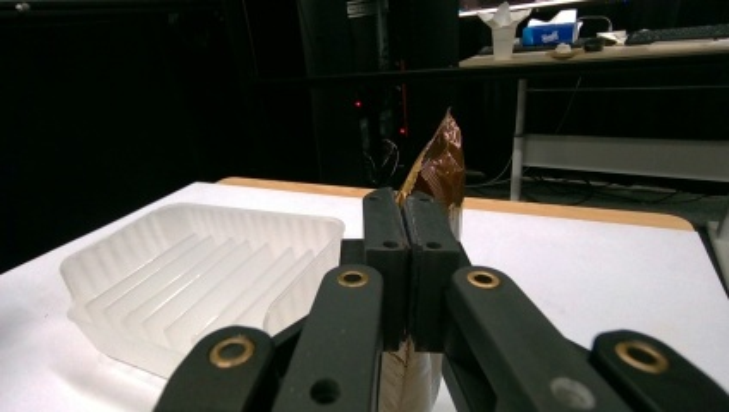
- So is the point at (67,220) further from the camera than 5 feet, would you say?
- No.
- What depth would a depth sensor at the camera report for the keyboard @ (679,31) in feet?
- Its depth is about 3.6 feet.
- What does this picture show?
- A black robotic gripper is in front of a shiny brown packet on a white table, with a translucent white tray to the left and a cluttered desk in the background.
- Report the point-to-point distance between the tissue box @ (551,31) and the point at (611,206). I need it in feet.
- Close to 3.0 feet.
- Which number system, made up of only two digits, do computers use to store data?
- Binary
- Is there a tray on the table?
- Yes, there is
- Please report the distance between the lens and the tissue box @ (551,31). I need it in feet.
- Looks like 4.0 feet.
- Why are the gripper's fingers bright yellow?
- The gripper's fingers are actually black, not bright yellow.
